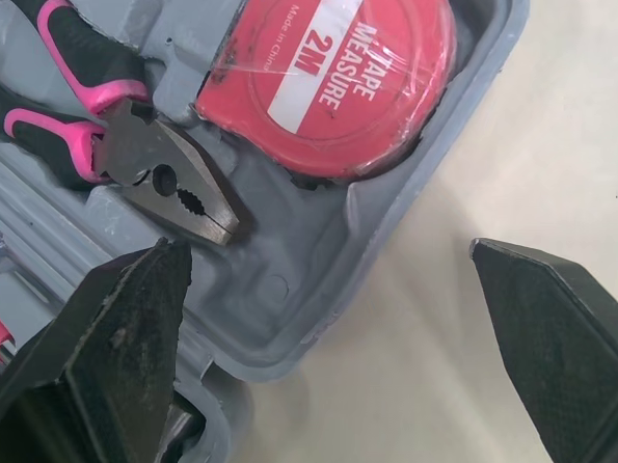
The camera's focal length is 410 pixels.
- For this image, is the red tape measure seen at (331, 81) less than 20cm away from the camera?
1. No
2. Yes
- 2
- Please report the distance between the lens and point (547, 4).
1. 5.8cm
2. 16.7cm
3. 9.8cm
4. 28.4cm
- 3
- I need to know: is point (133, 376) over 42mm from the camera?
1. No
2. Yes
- 2
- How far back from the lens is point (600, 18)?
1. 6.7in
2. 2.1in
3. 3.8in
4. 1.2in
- 3
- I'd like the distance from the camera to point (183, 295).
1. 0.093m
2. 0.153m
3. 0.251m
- 1
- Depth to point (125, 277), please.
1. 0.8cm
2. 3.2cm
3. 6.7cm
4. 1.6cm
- 3
